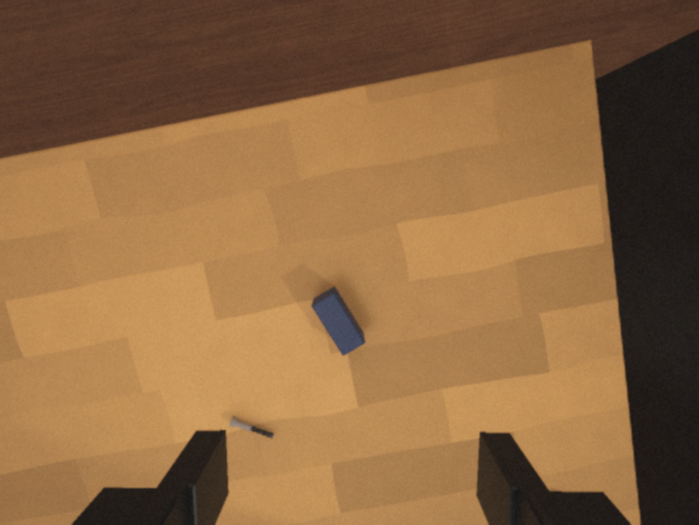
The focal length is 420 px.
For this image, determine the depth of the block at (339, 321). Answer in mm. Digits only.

345

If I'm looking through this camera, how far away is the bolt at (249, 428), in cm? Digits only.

38.2

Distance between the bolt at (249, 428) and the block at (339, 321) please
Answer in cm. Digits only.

13.7

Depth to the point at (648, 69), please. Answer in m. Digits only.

0.497

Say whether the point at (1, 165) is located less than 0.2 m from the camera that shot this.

no

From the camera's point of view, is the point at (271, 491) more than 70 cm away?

no

